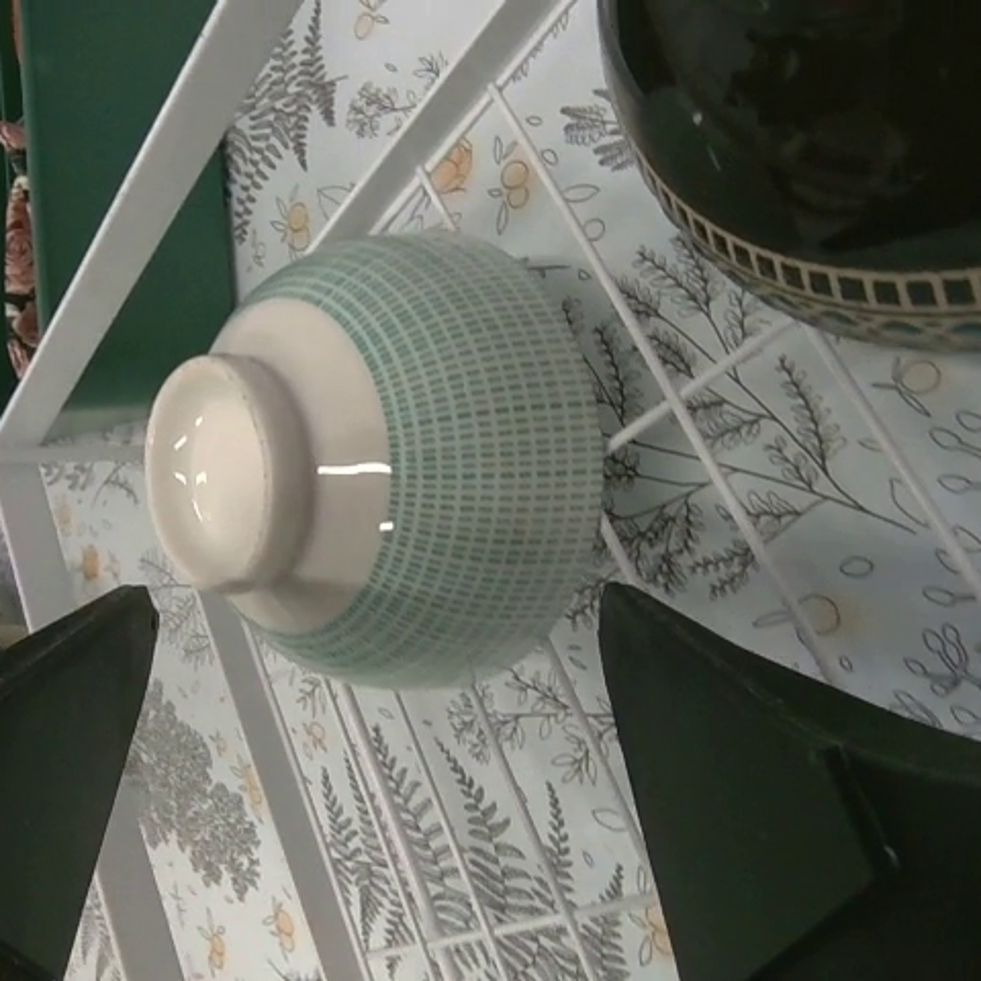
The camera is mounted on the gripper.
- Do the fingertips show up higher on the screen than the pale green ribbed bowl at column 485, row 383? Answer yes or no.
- no
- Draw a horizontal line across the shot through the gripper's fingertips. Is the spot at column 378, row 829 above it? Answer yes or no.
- no
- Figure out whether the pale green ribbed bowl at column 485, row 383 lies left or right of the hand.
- right
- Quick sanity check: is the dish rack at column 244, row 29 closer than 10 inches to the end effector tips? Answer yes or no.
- yes
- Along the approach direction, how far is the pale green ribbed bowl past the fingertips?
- 0.8 inches
